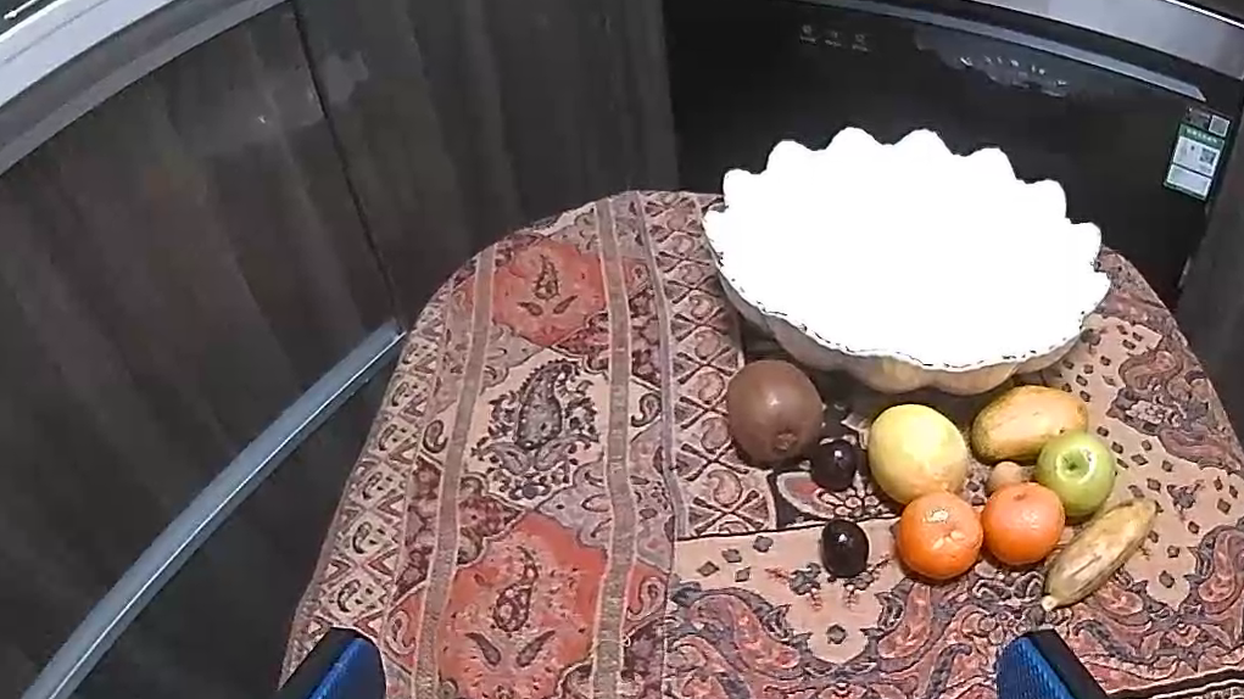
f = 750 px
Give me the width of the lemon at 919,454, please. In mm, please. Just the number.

54

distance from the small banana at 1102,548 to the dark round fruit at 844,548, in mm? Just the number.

144

